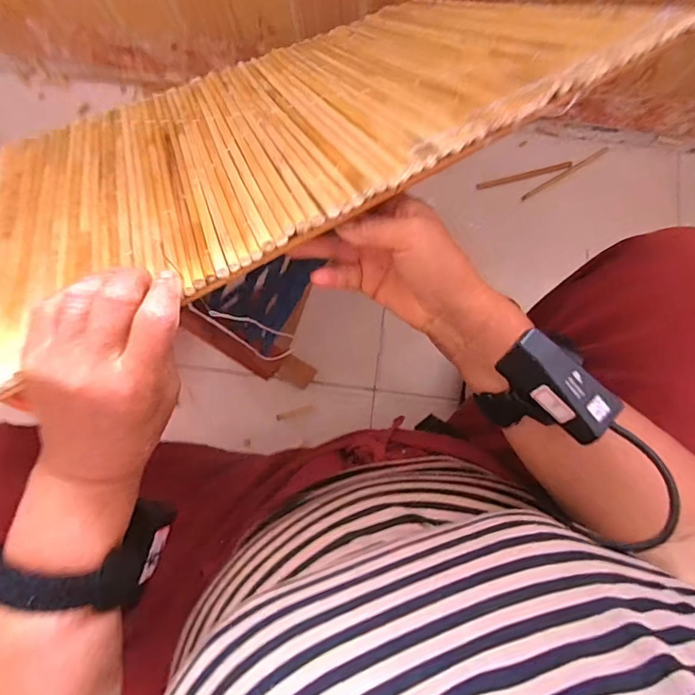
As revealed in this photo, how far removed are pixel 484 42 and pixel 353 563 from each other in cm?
41.9

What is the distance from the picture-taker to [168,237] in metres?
0.33

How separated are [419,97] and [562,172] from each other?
1.920ft

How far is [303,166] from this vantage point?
1.119 feet

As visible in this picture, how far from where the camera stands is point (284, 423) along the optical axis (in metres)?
0.76

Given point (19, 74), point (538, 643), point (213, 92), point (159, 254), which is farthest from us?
point (19, 74)

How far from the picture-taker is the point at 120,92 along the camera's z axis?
2.803 ft

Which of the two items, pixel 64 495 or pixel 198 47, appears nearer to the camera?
pixel 64 495

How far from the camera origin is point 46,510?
26.9cm

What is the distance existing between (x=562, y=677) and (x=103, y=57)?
3.475 ft

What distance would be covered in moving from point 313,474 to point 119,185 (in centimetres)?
31.1

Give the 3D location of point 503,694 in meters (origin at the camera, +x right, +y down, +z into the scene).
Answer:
(0.060, 0.134, 0.181)

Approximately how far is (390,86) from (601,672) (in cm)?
41.0

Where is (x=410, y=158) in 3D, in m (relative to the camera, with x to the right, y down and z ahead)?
(0.041, -0.122, 0.294)

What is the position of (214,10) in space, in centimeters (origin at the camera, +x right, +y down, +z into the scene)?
(-20.1, -51.2, 70.2)

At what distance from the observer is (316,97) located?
42.6 centimetres

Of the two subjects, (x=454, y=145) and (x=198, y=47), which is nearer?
(x=454, y=145)

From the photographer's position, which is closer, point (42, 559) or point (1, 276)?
point (42, 559)

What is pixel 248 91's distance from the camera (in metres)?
0.49

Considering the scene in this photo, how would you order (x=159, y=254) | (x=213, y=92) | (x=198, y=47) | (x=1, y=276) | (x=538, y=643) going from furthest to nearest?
(x=198, y=47), (x=213, y=92), (x=1, y=276), (x=159, y=254), (x=538, y=643)

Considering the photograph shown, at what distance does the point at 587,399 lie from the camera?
257 millimetres

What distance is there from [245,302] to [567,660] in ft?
1.42

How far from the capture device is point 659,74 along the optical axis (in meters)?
0.70
